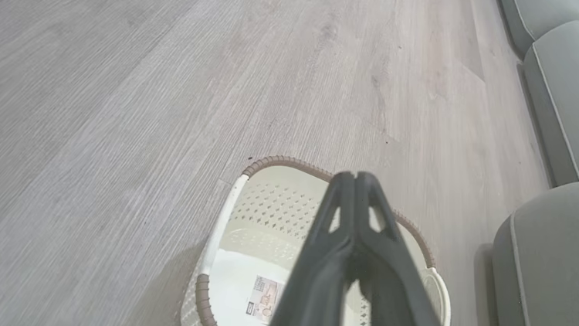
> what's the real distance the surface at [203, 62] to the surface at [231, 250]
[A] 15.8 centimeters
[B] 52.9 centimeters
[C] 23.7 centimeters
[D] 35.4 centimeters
D
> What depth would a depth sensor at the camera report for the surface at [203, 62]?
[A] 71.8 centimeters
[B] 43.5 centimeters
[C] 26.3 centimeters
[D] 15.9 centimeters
A
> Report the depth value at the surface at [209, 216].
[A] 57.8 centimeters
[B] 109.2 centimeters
A
